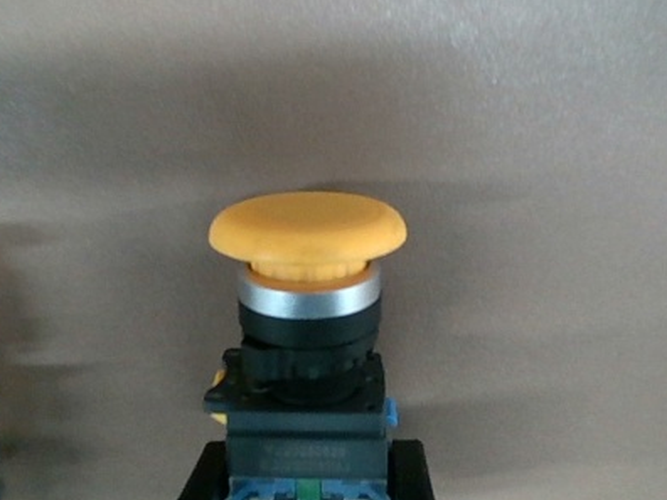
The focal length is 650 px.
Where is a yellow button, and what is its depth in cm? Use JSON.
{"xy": [302, 236], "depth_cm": 13.2}
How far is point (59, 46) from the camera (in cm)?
14.7
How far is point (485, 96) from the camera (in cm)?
15.1
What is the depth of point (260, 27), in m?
0.147
